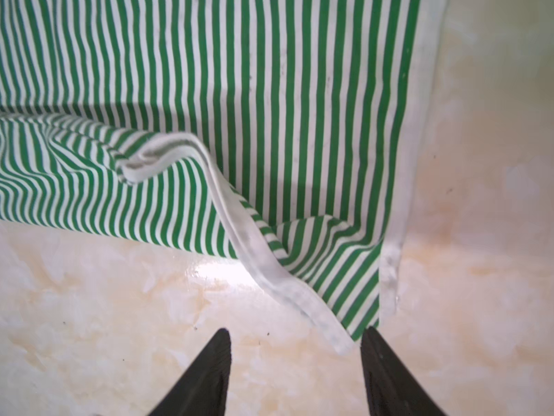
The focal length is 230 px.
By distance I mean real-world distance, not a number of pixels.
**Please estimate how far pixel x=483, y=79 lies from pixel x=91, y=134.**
Approx. 243 mm

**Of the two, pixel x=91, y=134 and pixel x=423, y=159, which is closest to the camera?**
Pixel x=423, y=159

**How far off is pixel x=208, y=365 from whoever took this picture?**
Approx. 76 mm

